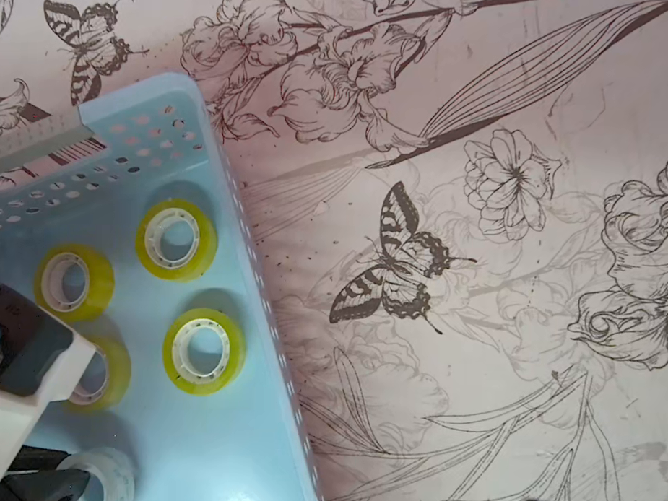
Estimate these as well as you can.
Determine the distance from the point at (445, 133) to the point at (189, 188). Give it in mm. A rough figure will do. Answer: 169 millimetres
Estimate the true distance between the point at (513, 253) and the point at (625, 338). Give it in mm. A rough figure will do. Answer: 74 millimetres
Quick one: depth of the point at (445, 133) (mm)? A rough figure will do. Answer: 316 millimetres
